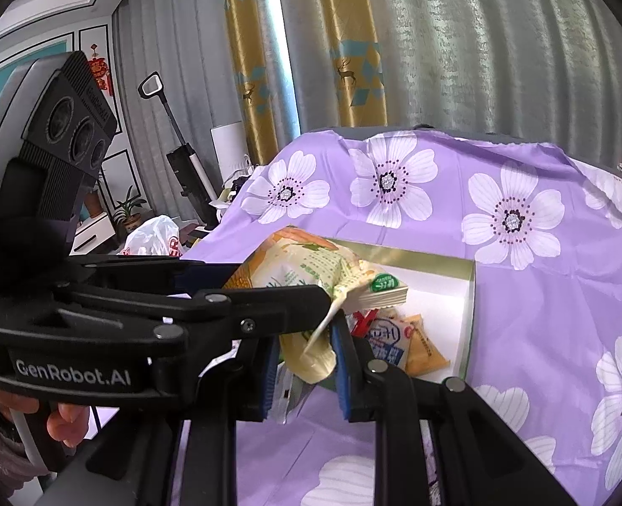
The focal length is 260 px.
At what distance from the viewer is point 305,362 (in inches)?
4.21

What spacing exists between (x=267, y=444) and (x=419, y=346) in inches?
7.53

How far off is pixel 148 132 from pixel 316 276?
7.240ft

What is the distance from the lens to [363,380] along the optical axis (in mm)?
72

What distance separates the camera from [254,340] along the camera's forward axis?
0.089 metres

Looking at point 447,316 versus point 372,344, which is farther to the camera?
point 447,316

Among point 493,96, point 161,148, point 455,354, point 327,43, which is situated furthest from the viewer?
point 161,148

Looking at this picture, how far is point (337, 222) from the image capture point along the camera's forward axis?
59.2 cm

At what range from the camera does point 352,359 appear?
3.14 inches

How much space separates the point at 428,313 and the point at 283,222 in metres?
0.407

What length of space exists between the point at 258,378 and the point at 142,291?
82 mm

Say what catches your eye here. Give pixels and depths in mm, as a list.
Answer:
- orange packet [421,346]: 250 mm
- box floor [439,296]: 344 mm
- blue-and-white packet [385,340]: 250 mm

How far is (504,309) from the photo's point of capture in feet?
0.948

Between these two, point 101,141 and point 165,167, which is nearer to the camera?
point 101,141

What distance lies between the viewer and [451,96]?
2.327 ft

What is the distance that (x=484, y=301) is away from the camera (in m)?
0.314

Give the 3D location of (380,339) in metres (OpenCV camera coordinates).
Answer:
(0.073, 0.090, 0.252)

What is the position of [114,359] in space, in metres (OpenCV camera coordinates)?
(-0.041, 0.022, 0.039)
